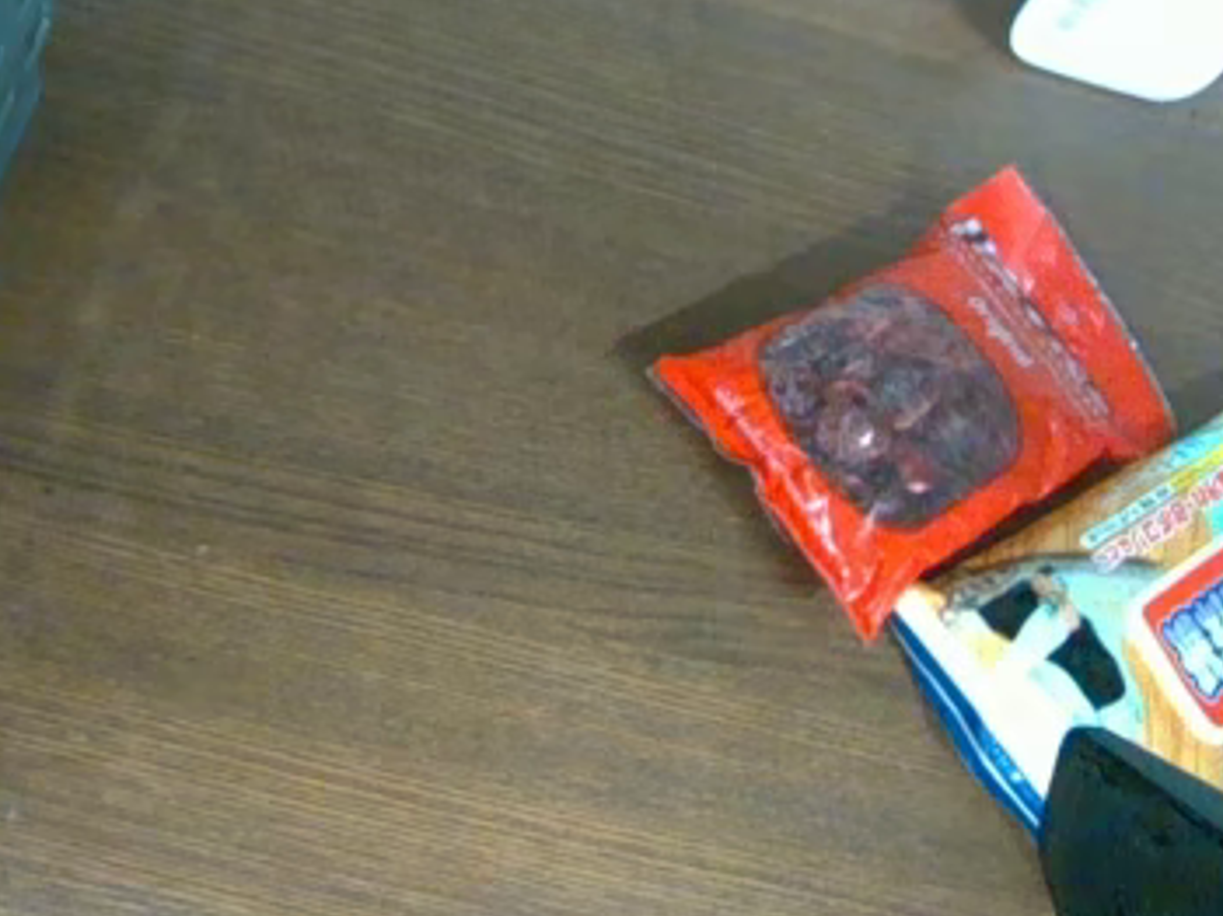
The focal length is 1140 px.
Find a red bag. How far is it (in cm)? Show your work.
Pixel: (931, 396)
Opposite edges: (849, 289), (1002, 519)
Size in the image = sqrt((1002 - 849)^2 + (519 - 289)^2) = 276 px
Actual size: about 9.2 cm
Depth = focal length * actual size / size in the image = 1140 * 9.2 / 276 = 38.0 cm
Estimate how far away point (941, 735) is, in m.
0.371
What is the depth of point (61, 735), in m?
0.334
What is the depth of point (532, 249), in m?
0.421
